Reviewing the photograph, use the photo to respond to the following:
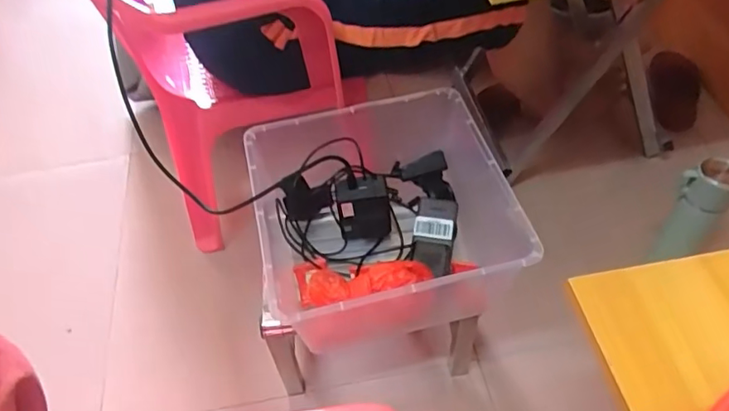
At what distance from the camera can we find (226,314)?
110.4 centimetres

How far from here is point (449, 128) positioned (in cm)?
86.6

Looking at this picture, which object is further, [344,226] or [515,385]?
[515,385]

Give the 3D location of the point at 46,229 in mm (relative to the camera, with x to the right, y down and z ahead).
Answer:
(-719, 53, 1278)

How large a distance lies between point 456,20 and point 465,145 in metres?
0.198

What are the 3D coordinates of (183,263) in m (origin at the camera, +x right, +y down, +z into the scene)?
(-0.361, 0.116, 1.125)

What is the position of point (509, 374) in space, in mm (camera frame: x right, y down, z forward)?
(234, 271, 908)

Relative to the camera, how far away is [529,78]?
4.352 feet

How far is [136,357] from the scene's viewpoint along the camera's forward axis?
116.5 centimetres

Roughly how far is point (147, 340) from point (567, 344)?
81.5 cm

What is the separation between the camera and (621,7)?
887mm

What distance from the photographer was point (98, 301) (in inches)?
48.13

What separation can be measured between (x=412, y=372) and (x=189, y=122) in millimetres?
527

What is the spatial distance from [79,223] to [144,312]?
0.856ft

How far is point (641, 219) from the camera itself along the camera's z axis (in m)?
1.145

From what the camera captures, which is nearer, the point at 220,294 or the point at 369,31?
the point at 369,31

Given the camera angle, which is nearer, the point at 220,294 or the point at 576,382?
the point at 576,382

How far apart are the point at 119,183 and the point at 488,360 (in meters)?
0.853

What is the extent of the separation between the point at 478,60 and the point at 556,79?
20.0cm

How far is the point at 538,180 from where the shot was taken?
1.151 metres

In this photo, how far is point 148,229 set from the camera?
3.831ft

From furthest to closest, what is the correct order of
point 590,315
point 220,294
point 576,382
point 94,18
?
1. point 94,18
2. point 220,294
3. point 576,382
4. point 590,315

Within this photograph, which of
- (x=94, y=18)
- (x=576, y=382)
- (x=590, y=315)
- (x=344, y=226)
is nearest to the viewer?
(x=590, y=315)
